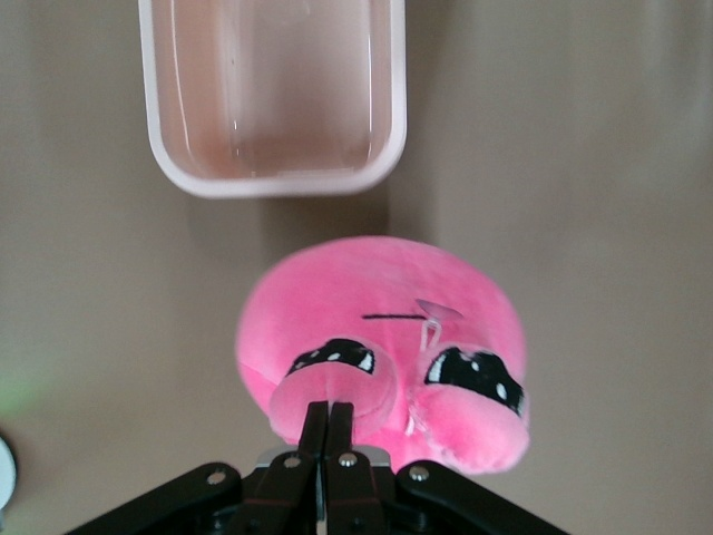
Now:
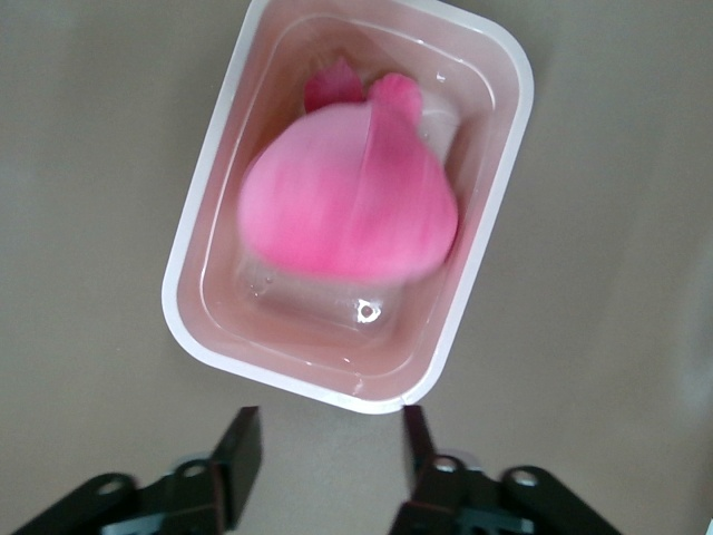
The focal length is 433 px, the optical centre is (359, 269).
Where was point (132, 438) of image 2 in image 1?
[192, 333]
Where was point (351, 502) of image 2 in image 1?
hidden
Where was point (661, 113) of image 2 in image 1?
out of view
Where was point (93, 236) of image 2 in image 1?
[103, 173]
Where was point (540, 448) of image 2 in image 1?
[554, 223]
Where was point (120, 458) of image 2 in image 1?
[189, 353]
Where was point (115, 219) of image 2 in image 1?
[114, 151]
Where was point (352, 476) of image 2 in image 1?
hidden
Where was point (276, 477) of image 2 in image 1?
hidden
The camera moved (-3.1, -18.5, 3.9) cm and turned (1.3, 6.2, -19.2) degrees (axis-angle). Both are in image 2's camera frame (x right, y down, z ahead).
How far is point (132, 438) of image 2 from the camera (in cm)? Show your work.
Match in image 1: (192, 333)
Lens distortion: small
Without the rotation = (192, 333) rotated by (-1.3, -6.2, 19.2) degrees = (122, 277)
Disparity in y = 277 - 438 = -161 px
Pixels from centre = 277 - 269 = 8 px
Depth = (focal length · move down - pixels from centre · move ahead) / disparity = (433 · (-18.5) - 8 · 3.9) / (-161) = (-8010.5 - 31.2) / (-161) = -8041.7 / (-161) = 49.9 cm
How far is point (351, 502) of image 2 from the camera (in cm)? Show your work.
Match in image 1: hidden, so can't triangulate
Estimated depth ≈ 50.4 cm
